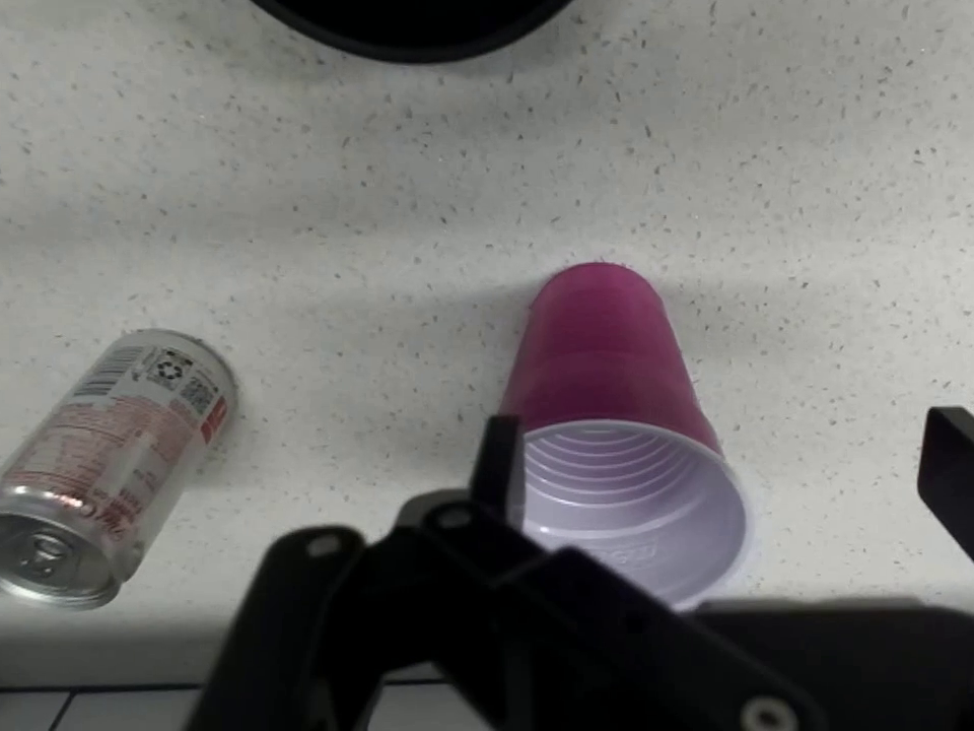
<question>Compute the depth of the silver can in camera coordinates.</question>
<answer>Around 261 mm</answer>
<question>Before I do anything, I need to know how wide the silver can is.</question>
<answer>Around 56 mm</answer>
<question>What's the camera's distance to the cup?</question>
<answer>Around 237 mm</answer>
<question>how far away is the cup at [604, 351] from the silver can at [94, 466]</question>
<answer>Around 185 mm</answer>
